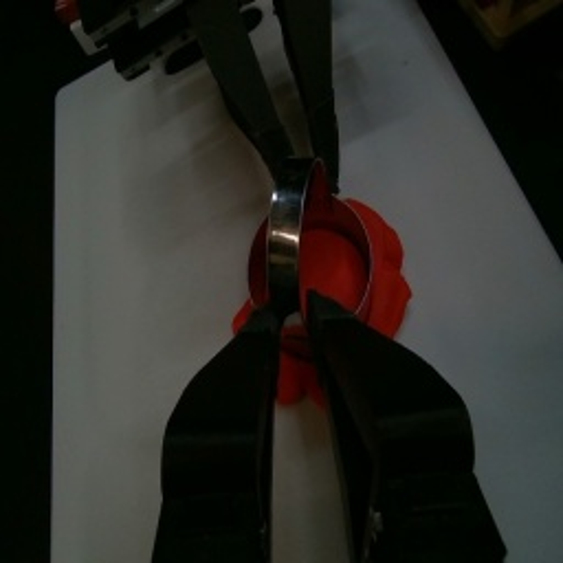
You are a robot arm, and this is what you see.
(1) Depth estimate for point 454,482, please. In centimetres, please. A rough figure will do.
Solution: It's roughly 7 centimetres from the lens.
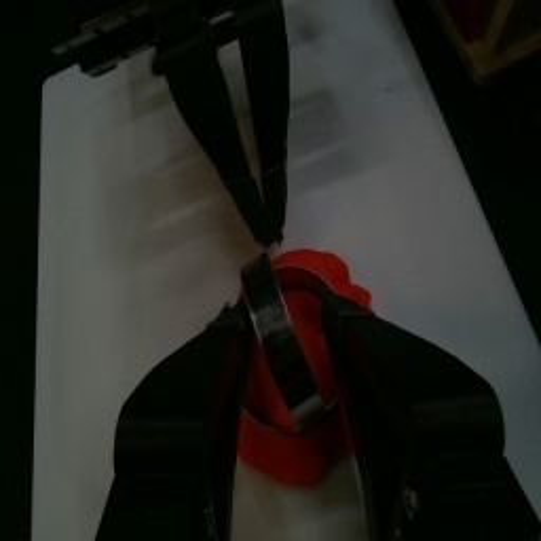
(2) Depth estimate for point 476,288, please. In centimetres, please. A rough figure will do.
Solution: It's roughly 17 centimetres from the lens.
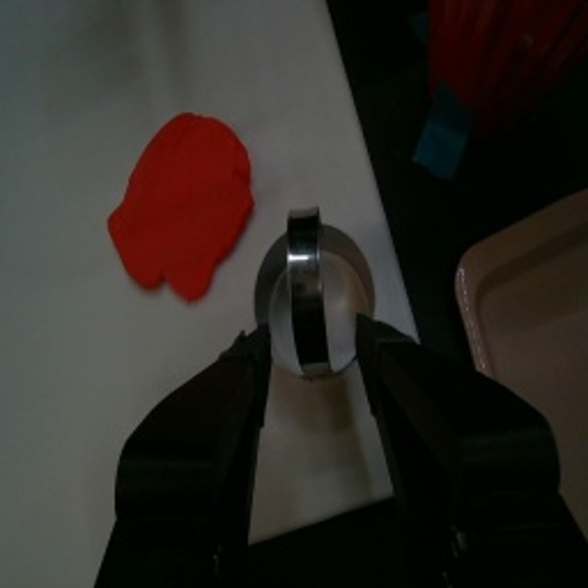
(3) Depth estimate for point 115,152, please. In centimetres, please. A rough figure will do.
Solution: It's roughly 24 centimetres from the lens.
